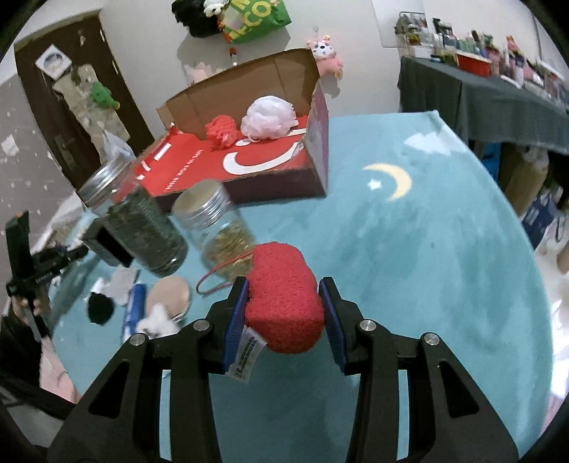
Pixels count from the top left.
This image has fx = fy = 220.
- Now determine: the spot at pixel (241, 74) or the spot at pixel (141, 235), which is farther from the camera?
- the spot at pixel (241, 74)
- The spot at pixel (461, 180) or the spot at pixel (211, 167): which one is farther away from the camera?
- the spot at pixel (211, 167)
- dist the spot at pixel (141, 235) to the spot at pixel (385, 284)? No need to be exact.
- 21 centimeters
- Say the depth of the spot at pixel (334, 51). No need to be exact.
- 82 centimeters
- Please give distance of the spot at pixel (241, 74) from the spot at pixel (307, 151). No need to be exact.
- 30 centimeters
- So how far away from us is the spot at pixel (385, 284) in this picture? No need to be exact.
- 14 centimeters
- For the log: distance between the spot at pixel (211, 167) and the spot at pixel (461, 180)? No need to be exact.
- 36 centimeters
